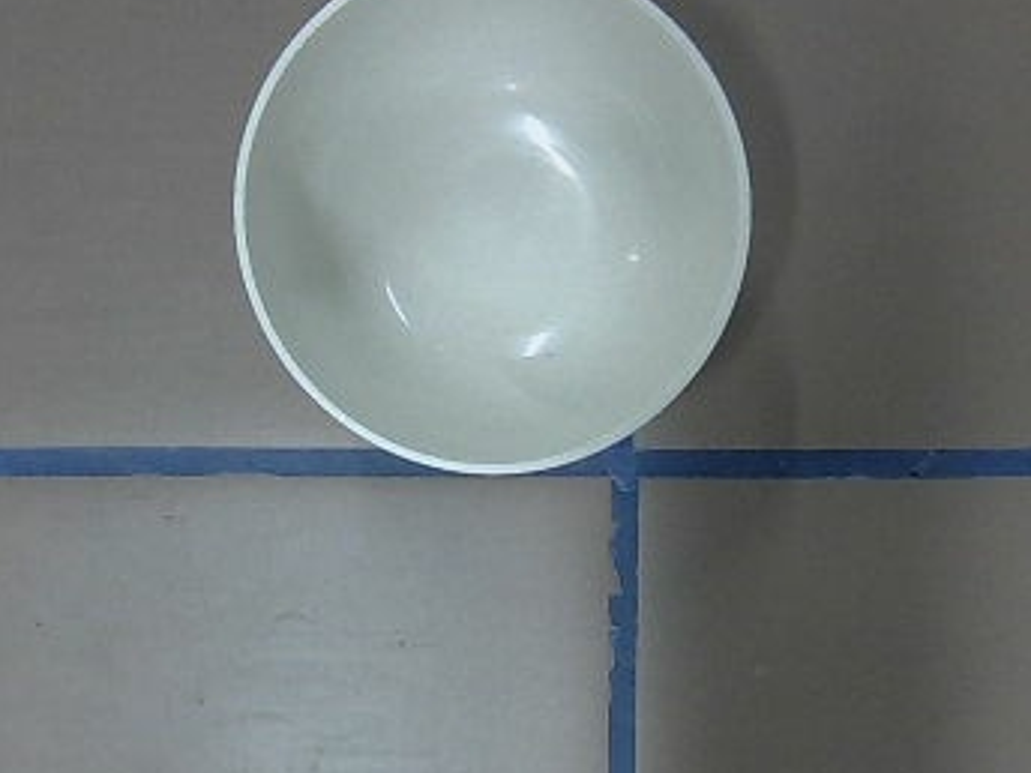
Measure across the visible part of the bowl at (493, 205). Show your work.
Physical span: about 15.1 cm
Opposite edges: (235, 209), (747, 209)
Apparent span = 747 - 235 = 512 px
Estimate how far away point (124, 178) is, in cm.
47.5
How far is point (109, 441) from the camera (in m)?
0.487
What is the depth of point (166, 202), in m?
0.477
